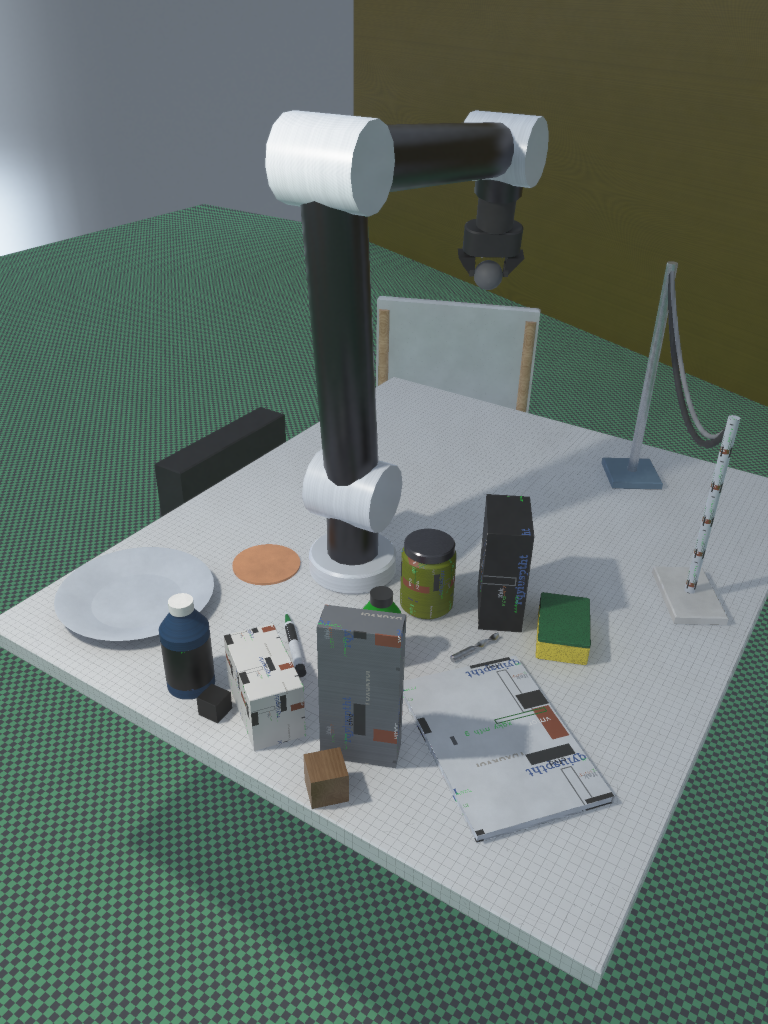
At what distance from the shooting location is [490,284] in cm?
149.6

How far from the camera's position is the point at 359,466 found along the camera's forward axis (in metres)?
1.190

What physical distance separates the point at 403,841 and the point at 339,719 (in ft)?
0.484

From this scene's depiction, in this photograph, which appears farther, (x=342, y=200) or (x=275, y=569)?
(x=275, y=569)

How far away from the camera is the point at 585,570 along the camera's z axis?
4.410 feet

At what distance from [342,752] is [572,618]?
38.2 centimetres

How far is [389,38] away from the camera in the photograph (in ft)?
16.938

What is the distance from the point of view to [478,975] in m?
1.586

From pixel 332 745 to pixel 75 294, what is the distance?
4477 mm

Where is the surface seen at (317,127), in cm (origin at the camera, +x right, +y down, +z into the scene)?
(-7.2, -41.8, 93.7)

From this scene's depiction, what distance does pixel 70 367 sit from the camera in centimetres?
397.2

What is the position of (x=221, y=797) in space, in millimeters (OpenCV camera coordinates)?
(-361, 635, 1917)

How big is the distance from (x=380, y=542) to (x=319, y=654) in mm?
428

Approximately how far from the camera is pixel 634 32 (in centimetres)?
377.5

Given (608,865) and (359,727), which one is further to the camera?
(359,727)

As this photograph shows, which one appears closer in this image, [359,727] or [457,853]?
[457,853]

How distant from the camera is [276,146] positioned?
3.123 ft
